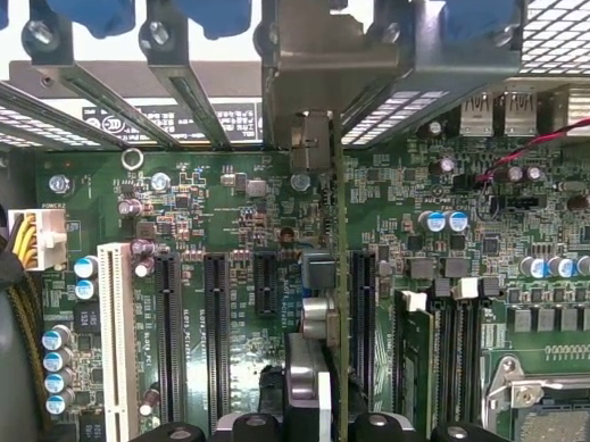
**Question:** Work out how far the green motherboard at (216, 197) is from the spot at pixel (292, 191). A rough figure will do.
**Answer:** 32 mm

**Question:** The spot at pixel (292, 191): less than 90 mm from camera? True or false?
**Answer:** false

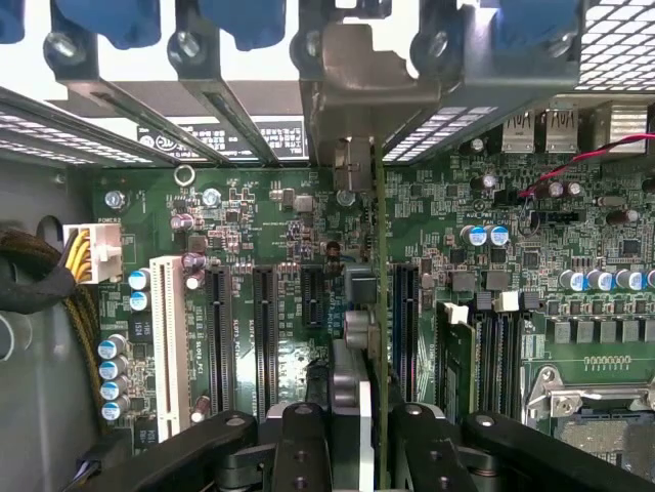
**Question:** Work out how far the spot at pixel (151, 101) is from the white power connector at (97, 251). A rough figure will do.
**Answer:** 95 mm

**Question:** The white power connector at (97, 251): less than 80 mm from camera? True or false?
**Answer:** false

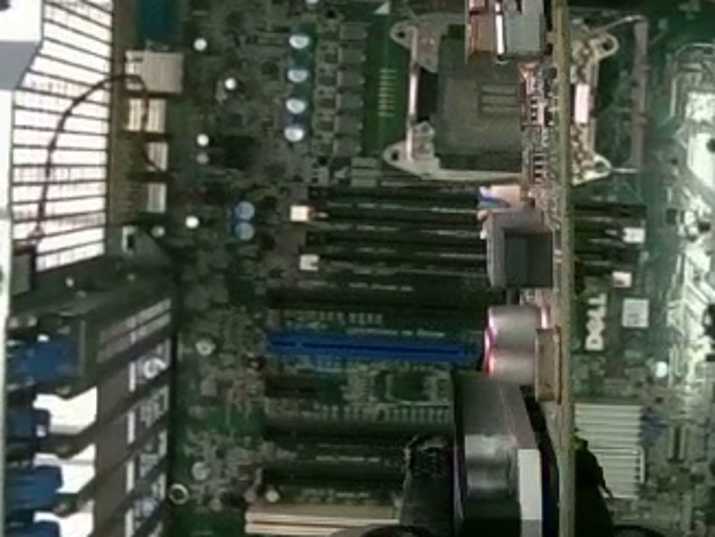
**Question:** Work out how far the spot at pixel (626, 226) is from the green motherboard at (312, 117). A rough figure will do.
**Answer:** 151 mm

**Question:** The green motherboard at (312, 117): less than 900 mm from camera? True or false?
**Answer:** true

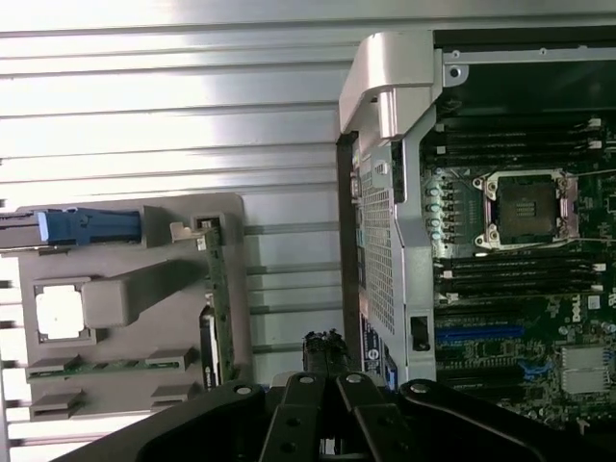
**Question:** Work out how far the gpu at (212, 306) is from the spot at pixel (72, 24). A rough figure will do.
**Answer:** 311 mm

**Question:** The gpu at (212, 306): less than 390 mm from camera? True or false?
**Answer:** true

